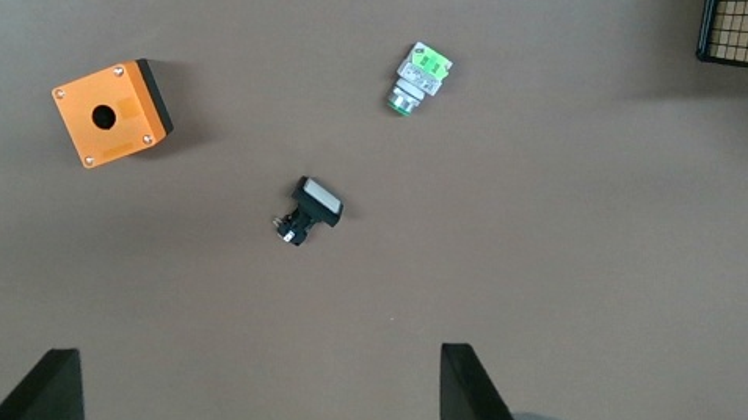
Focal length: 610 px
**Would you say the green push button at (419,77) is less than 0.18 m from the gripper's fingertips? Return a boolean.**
false

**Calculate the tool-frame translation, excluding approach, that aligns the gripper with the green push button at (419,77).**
0.115 m to the right and 0.076 m up

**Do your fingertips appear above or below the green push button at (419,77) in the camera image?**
below

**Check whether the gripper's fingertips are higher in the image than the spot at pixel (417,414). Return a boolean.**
true

